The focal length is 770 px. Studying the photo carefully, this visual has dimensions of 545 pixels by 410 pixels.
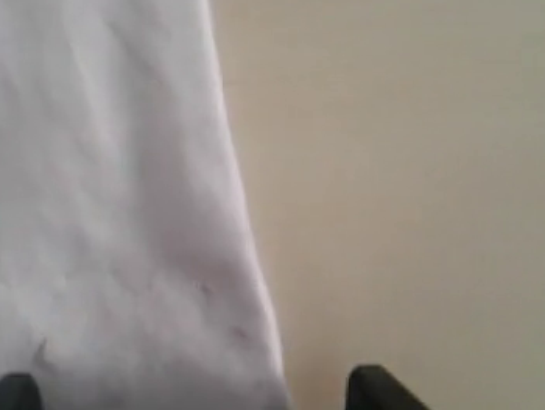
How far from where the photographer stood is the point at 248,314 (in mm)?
125

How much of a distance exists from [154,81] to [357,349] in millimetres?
56

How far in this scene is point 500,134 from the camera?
12.9 centimetres

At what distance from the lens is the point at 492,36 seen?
0.417 ft

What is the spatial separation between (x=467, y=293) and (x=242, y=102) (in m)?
0.049

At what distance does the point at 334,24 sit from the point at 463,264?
1.76 inches

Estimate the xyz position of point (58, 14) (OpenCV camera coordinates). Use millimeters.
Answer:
(-33, -29, 117)

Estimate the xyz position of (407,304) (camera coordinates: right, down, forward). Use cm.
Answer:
(2.2, 1.7, 13.1)

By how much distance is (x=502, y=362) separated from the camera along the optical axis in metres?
0.134

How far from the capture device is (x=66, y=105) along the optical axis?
0.388 feet

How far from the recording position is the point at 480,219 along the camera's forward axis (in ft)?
0.428

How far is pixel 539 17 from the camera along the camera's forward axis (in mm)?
127

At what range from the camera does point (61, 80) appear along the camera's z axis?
118 mm

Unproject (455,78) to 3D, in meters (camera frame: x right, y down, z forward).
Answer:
(0.029, -0.020, 0.127)

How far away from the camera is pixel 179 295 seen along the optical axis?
0.406ft

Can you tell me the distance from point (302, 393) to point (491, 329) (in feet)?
0.109

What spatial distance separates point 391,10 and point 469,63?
0.60 inches

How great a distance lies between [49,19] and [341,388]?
0.071 meters
